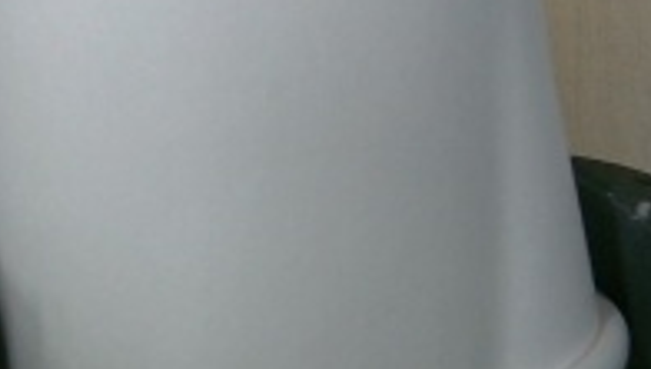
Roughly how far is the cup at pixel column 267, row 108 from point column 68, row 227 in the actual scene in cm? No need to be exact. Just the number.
2
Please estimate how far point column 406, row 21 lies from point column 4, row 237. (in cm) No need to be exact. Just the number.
5
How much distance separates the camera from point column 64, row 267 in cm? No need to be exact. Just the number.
7
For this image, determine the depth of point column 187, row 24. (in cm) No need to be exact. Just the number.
6
